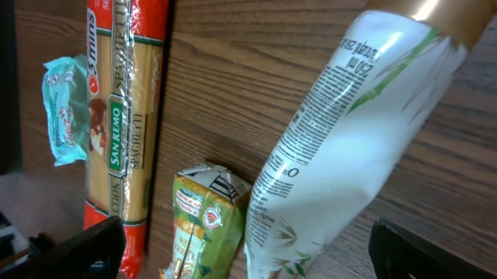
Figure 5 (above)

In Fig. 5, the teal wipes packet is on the left.
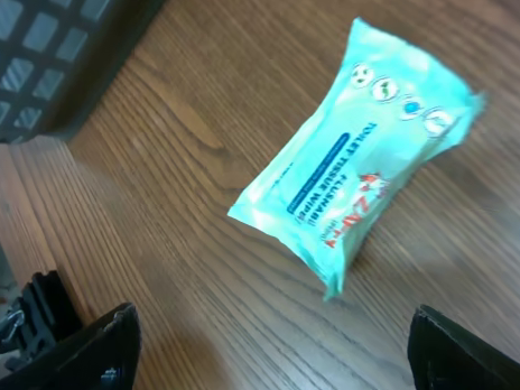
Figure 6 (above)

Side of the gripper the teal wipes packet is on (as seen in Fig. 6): right
